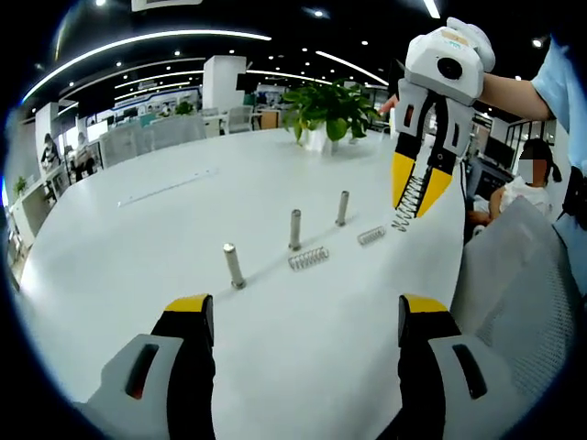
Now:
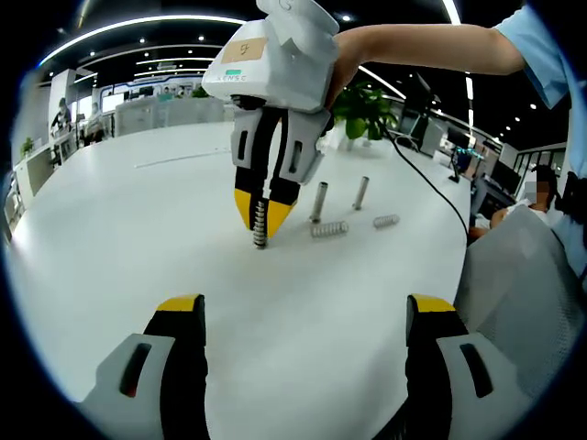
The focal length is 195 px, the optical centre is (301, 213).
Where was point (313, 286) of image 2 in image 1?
[292, 323]
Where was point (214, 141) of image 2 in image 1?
[195, 164]
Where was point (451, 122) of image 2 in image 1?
hidden
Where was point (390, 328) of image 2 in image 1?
[373, 358]
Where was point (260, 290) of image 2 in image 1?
[241, 332]
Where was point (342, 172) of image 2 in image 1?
[326, 181]
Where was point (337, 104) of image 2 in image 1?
[316, 107]
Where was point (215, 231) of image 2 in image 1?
[197, 273]
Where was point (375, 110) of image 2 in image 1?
[355, 107]
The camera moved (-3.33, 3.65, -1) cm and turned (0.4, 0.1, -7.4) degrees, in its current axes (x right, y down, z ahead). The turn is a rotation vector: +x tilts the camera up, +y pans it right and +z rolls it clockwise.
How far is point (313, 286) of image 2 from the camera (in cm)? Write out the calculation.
Match in image 1: (292, 323)
Lens distortion: too large to triangulate
Depth by eye: about 17.6 cm
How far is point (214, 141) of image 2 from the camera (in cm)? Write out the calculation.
Match in image 1: (195, 164)
Lens distortion: too large to triangulate
Depth by eye: about 56.2 cm
